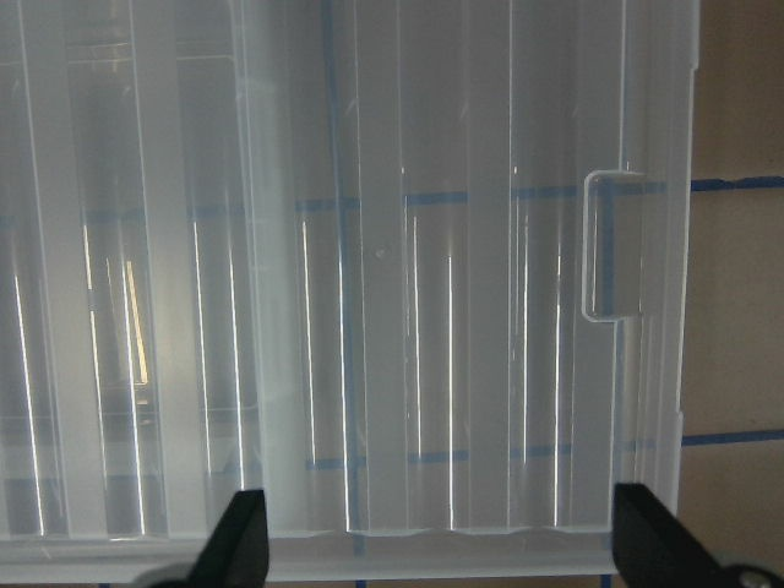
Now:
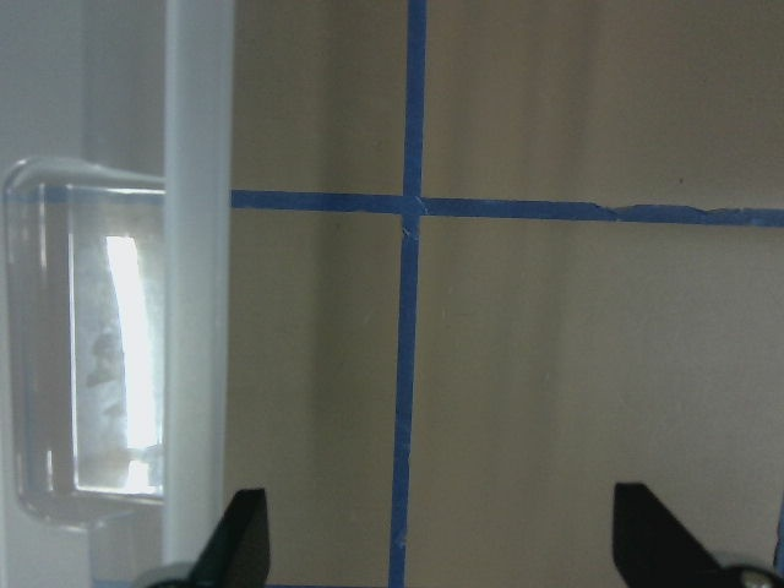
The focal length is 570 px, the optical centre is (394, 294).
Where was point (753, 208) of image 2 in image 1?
out of view
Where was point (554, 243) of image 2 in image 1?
[696, 206]
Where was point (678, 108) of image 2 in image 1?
[766, 116]
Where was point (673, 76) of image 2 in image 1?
[762, 97]
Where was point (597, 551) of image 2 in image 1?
[736, 406]
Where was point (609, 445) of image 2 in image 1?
[739, 333]
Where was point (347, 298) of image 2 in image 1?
[569, 252]
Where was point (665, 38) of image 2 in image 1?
[755, 75]
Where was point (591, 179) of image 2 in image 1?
[716, 164]
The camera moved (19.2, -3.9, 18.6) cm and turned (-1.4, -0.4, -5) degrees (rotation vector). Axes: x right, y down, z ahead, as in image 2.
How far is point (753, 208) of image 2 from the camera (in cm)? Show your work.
In image 1: out of view, so can't triangulate
Depth by eye ≈ 32.0 cm
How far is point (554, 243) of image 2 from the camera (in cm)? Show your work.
In image 1: (696, 206)
Lens distortion: small
Corrected for the turn = (696, 206) rotated by (1.4, 0.4, 5) degrees = (709, 218)
Disparity in x = 709 - 554 = 155 px
Pixels from centre = 709 - 394 = 315 px
Depth = (focal length × move right - pixels from centre × move ahead) / disparity = (570 × 19.2 - 315 × 18.6) / 155 = (10944 - 5859) / 155 = 5085 / 155 = 32.8 cm
